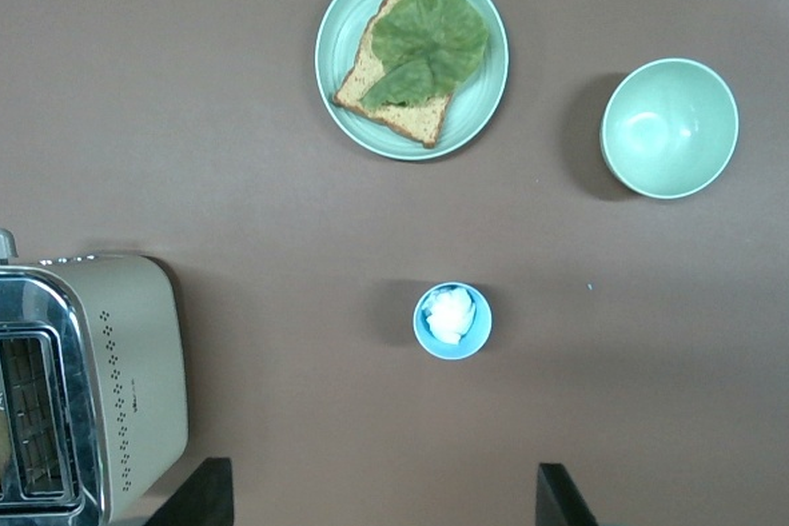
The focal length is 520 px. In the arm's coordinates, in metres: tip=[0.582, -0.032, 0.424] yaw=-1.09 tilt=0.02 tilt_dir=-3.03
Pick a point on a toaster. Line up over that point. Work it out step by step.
Toaster: pixel (86, 370)
Where the gripper would land: (412, 310)
Gap right in the image ≈ -0.267 m
Gap up in the image ≈ -0.022 m
Image right, in the arm's axes = (cos(yaw), sin(yaw)) = (cos(-1.09), sin(-1.09)) = (0.462, -0.887)
Image up, in the arm's axes = (-sin(yaw), cos(yaw)) = (0.887, 0.462)
Move = gap right * image right + gap up * image up = -0.267 * (0.462, -0.887) + (-0.022) * (0.887, 0.462) = (-0.143, 0.227) m
New position = tip + move = (0.582, -0.032) + (-0.143, 0.227) = (0.439, 0.195) m
Length of the move = sqrt((-0.143)^2 + 0.227^2) = 0.268 m
Lined up already (within 0.02 m)? 0.268 >= 0.02, so no
